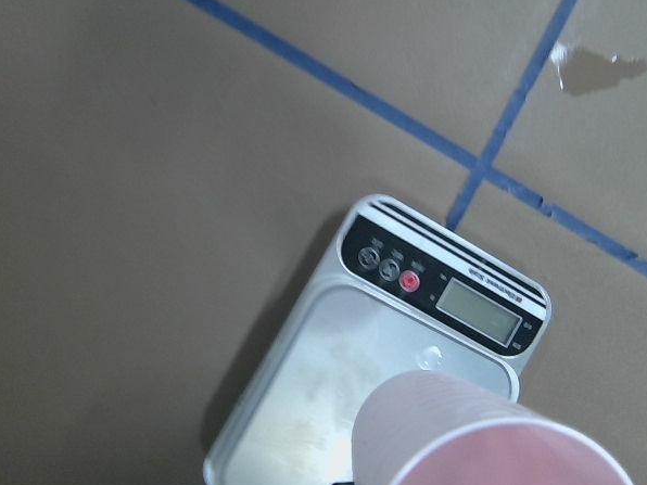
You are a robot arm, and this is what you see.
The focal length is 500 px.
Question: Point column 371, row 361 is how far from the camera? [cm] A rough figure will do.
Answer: I'd say 33 cm.

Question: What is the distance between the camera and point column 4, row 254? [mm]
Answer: That's 306 mm.

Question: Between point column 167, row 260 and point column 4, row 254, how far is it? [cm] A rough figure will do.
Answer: Roughly 10 cm.

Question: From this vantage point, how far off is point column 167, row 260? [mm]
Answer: It's 319 mm away.

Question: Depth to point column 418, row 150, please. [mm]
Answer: Somewhere near 338 mm.

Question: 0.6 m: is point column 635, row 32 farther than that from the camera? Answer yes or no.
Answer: No

